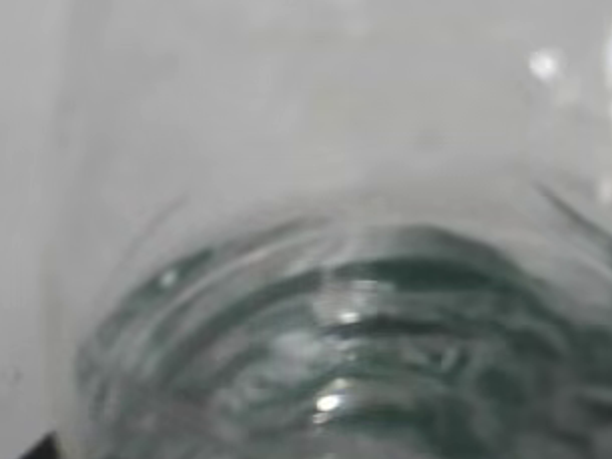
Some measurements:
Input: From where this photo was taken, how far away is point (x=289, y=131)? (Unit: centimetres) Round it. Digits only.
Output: 34
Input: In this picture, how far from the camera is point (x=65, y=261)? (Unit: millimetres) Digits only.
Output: 268
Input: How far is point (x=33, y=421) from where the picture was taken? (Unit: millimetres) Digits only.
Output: 214
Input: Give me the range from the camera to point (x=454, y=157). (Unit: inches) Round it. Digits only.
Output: 13
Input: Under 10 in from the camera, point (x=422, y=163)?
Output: Nope.
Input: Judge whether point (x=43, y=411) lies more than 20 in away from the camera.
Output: Nope.
